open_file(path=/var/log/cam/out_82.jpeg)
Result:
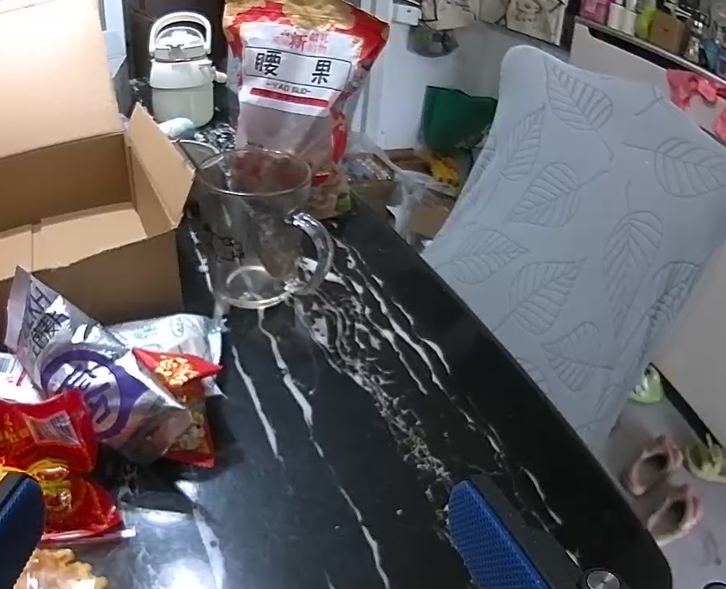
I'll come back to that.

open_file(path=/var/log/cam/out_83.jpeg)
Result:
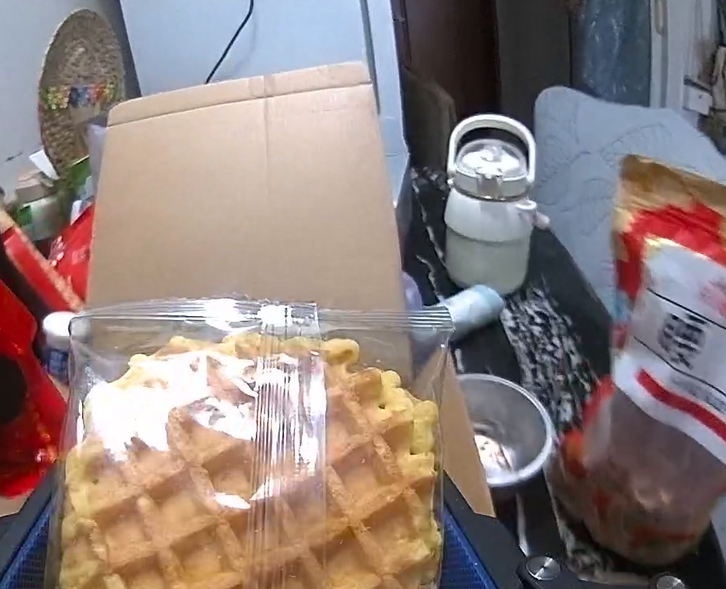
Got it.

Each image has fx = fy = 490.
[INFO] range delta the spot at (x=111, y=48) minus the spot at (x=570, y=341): 9.1 cm
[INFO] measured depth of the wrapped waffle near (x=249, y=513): 8.6 cm
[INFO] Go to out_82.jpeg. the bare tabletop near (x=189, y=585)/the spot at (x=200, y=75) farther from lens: the spot at (x=200, y=75)
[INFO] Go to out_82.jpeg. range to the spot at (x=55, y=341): 22.0 cm
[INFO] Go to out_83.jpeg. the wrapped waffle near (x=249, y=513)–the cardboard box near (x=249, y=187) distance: 29.1 cm
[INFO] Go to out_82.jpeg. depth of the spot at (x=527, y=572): 7.7 cm
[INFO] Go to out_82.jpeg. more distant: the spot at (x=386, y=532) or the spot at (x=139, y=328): the spot at (x=139, y=328)
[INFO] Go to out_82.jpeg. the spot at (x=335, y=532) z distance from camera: 25.2 cm
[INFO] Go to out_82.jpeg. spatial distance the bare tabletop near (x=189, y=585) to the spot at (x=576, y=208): 65.6 cm
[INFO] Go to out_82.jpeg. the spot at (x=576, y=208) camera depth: 65.4 cm
